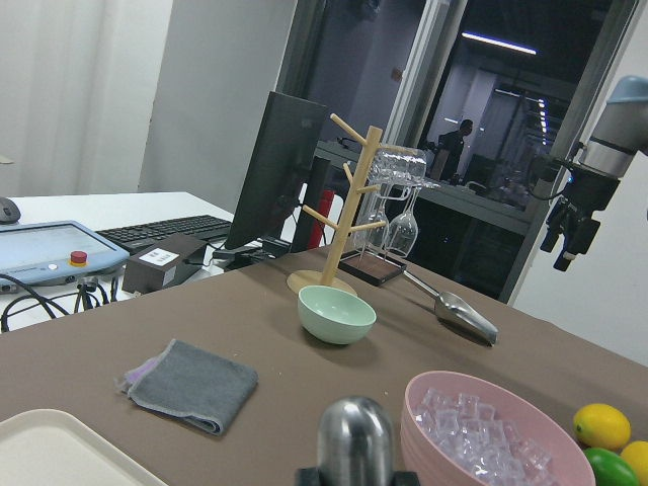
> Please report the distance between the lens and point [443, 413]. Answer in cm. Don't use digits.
fifty-four centimetres
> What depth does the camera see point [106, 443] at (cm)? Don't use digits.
forty-three centimetres
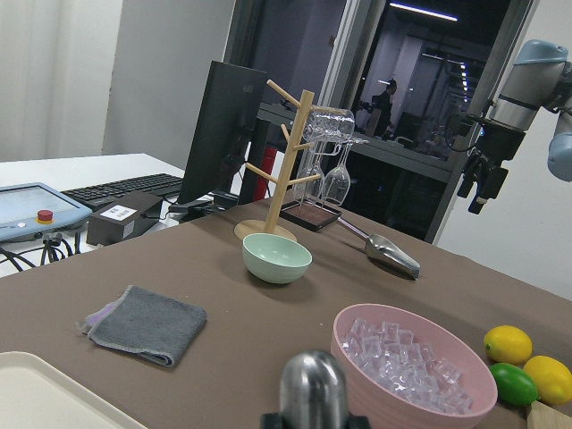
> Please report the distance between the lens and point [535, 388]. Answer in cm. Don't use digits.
sixty centimetres
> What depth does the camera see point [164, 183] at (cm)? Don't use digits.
one hundred thirty-eight centimetres
